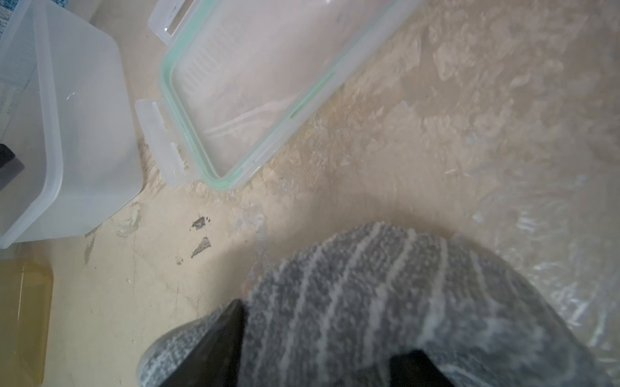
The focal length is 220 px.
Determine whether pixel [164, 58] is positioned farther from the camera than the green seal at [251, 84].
Yep
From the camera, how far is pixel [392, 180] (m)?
Roughly 0.121 m
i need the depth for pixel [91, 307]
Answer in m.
Roughly 0.248 m
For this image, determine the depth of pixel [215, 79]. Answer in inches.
Roughly 7.1 in
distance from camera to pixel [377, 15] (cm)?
Roughly 13.0 cm
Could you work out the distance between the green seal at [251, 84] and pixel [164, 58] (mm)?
Roughly 114 mm
